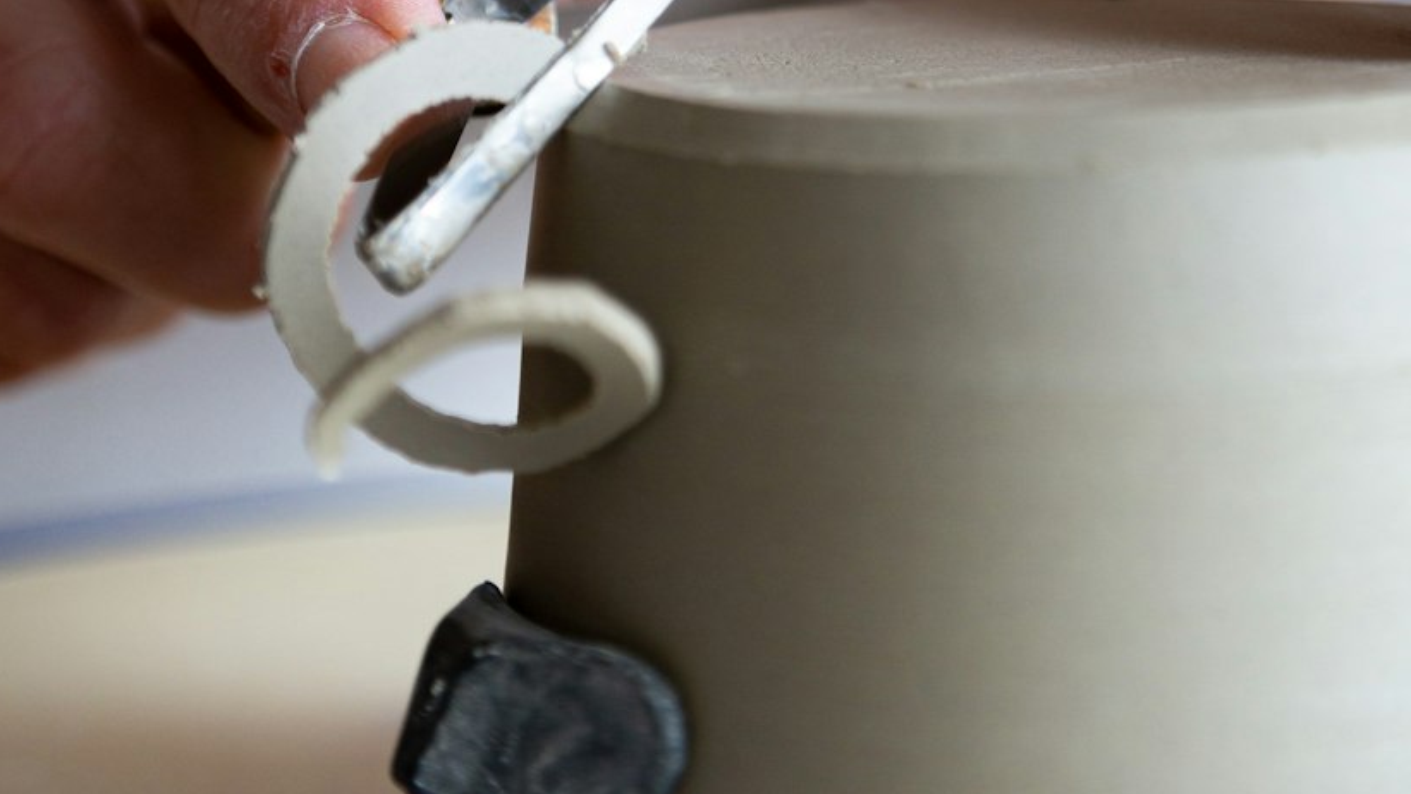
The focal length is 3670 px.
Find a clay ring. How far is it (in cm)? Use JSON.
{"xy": [458, 320], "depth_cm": 30.3}
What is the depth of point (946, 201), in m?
0.310
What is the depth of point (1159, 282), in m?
0.309
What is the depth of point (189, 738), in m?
0.408
